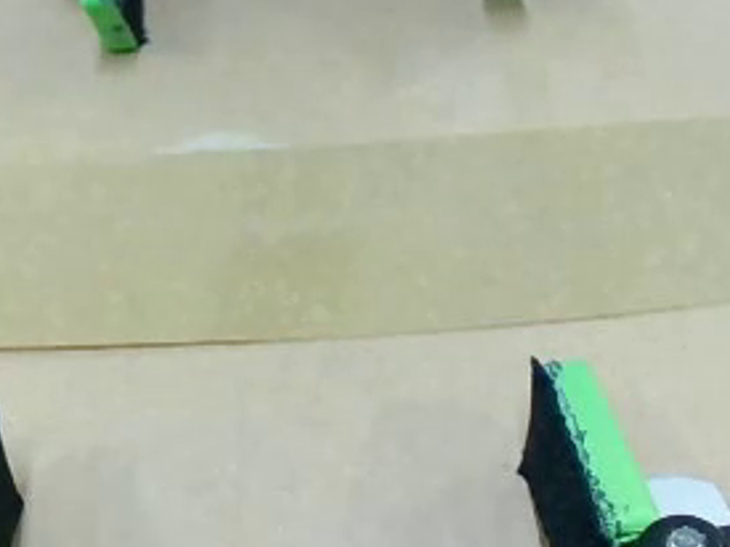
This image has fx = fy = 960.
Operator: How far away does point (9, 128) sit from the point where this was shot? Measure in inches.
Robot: 7.9 in.
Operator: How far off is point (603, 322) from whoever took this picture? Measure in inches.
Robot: 6.7 in.
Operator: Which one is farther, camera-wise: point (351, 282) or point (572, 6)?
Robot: Point (572, 6).
